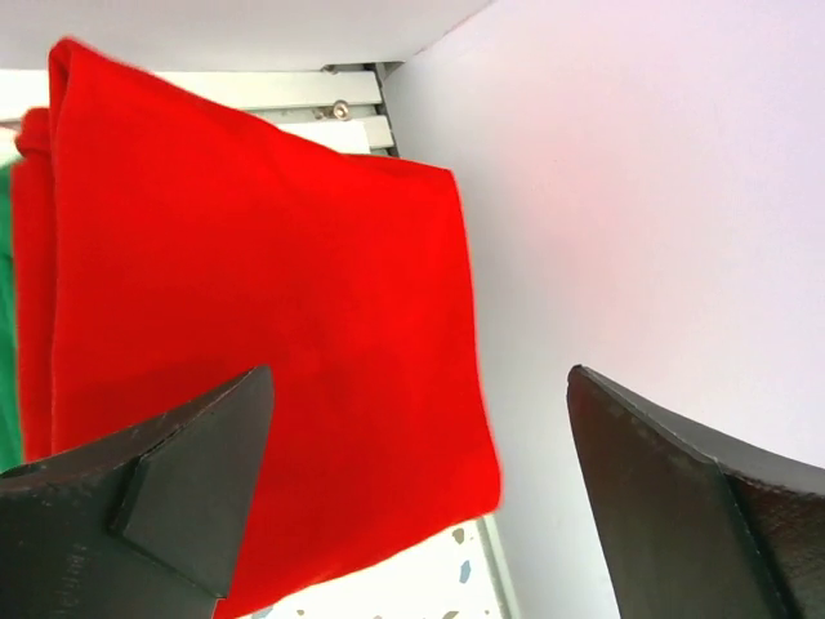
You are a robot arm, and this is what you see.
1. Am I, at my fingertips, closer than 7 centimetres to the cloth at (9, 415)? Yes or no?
No
